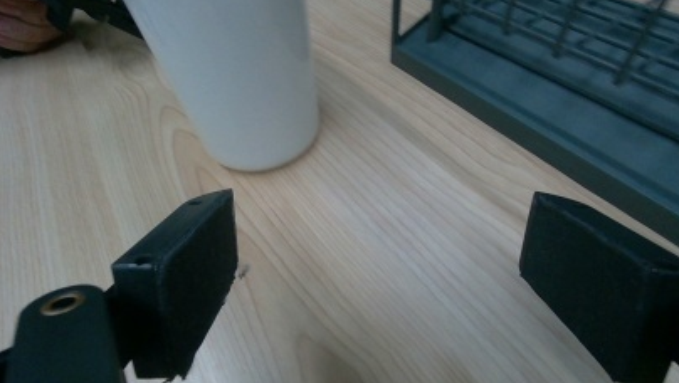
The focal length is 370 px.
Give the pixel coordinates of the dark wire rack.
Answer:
(577,86)

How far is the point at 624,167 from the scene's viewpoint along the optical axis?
155mm

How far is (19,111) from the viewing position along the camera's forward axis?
24.8cm

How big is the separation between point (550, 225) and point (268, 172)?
5.50 inches

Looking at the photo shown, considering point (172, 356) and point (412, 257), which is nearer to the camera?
point (172, 356)

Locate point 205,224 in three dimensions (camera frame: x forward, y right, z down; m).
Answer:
(0.077, -0.028, 0.007)

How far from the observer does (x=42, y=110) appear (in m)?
0.247

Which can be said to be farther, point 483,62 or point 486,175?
point 483,62

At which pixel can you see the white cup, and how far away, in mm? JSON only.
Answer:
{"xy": [232, 73], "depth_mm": 146}

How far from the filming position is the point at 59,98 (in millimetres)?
254

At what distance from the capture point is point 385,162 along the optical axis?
190mm

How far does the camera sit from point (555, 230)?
81 mm

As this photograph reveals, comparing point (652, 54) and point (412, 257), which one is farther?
point (652, 54)

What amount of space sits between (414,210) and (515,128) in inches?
2.84

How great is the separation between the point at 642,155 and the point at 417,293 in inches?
4.51

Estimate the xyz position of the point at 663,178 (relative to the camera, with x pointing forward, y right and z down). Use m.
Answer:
(0.148, 0.133, -0.005)

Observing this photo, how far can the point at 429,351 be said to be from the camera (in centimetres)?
12.9

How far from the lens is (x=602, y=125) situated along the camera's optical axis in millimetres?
167

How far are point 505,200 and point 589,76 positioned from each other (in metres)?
0.079
